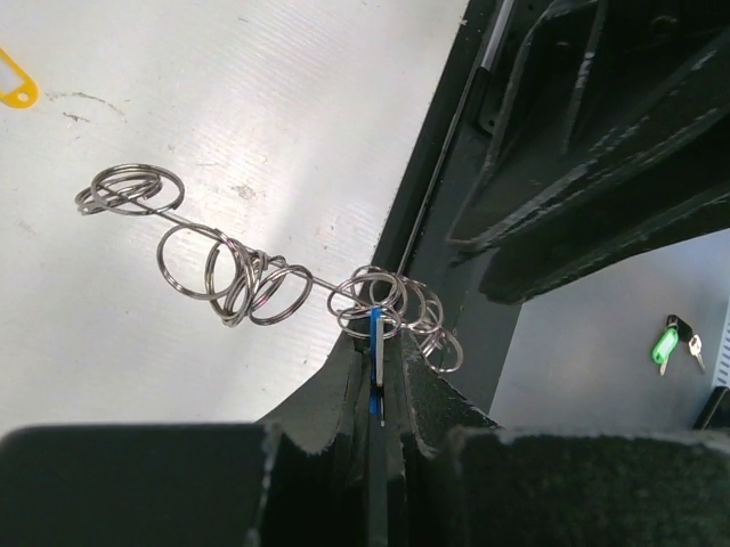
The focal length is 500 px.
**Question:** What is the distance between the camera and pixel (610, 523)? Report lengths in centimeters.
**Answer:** approximately 2.8 cm

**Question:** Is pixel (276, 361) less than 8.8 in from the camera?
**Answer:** no

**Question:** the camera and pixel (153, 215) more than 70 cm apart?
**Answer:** no

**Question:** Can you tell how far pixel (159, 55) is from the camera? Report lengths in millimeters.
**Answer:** approximately 356 mm

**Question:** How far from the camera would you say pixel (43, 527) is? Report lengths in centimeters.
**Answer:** approximately 2.9 cm

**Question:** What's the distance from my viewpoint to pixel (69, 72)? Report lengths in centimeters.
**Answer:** approximately 33.3 cm

